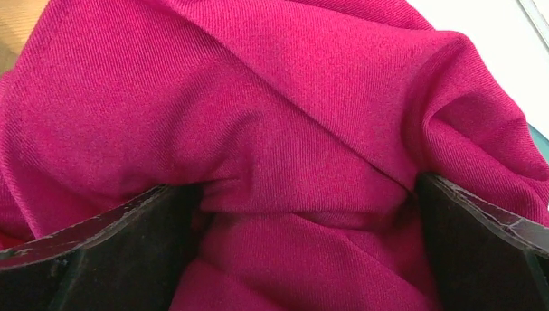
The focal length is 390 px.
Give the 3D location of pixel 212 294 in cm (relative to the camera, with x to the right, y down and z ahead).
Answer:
(-1.8, 4.1, 12.1)

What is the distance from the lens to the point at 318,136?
113 millimetres

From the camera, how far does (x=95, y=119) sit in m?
0.111

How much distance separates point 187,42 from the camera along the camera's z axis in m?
0.110

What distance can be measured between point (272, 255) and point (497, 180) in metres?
0.073

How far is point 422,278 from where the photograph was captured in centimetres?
12.4

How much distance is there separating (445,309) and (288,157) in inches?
2.65

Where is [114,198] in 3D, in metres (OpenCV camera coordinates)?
(-0.049, 0.013, 0.125)

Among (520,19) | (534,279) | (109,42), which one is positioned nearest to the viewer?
(534,279)

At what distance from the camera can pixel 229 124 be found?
112 mm

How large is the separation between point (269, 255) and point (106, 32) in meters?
0.078

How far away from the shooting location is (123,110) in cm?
11.0

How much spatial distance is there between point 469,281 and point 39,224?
0.121m

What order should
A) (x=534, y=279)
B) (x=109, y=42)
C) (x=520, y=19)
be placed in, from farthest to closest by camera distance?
(x=520, y=19), (x=109, y=42), (x=534, y=279)

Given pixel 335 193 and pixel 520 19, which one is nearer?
pixel 335 193

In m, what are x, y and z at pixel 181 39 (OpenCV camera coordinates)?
(-0.026, -0.032, 0.110)

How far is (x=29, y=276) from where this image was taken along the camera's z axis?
0.067 m

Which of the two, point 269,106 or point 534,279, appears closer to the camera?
point 534,279

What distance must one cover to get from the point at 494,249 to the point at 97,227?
9.2 centimetres

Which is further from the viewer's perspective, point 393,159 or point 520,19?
point 520,19

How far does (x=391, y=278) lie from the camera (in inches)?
4.44

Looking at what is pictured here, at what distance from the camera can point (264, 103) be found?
11.1 centimetres

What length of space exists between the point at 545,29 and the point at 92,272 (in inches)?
13.75
